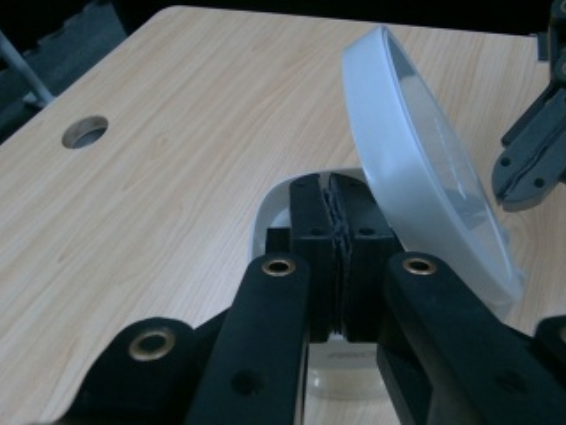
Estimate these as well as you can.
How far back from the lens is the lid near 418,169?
Estimated at 0.088 m.
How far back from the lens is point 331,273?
Estimated at 0.085 m.
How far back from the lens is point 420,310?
Estimated at 0.062 m.
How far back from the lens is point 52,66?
Estimated at 1.791 m.
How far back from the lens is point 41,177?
Estimated at 0.371 m.
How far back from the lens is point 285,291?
Estimated at 0.069 m.
